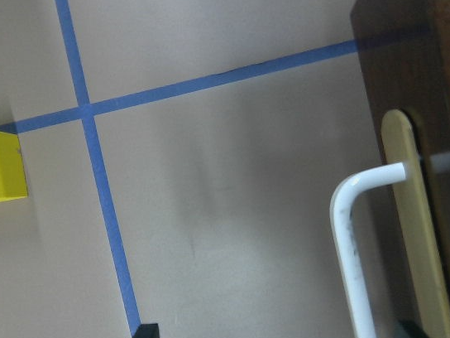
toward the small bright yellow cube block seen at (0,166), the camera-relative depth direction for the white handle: farther
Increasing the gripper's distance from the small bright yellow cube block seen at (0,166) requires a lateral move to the right.
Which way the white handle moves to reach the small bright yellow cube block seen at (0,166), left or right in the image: left.
